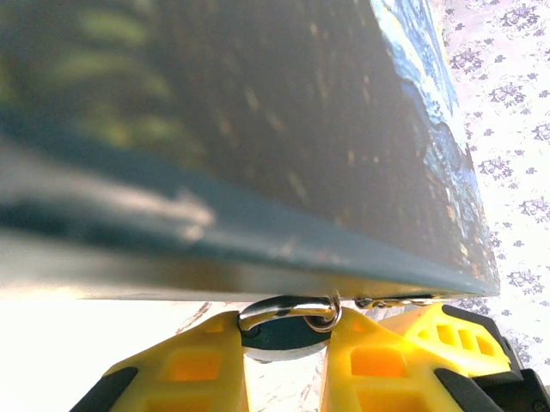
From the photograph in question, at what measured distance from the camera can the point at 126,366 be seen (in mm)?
62

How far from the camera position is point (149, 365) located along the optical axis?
6.4cm

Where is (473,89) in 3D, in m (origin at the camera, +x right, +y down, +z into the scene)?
(0.323, -0.195, 0.555)

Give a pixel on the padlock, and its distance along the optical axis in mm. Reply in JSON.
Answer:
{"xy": [275, 335], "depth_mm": 76}

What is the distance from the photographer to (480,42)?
21.46 inches

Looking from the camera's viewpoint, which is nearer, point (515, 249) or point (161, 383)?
point (161, 383)

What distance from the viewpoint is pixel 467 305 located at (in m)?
0.576

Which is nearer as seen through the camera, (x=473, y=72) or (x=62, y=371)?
(x=62, y=371)

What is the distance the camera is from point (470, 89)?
0.558m

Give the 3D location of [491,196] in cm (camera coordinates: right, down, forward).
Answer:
(35.0, -1.7, 55.0)

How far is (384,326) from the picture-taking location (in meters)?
0.155

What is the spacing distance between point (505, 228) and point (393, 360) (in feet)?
1.932

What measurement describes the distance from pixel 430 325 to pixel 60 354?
0.148 meters

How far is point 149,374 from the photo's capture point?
0.197ft

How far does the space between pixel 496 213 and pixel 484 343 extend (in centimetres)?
47.3

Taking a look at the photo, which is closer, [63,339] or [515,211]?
[63,339]

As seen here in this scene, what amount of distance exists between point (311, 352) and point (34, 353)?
0.335 feet

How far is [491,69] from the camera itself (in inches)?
21.23
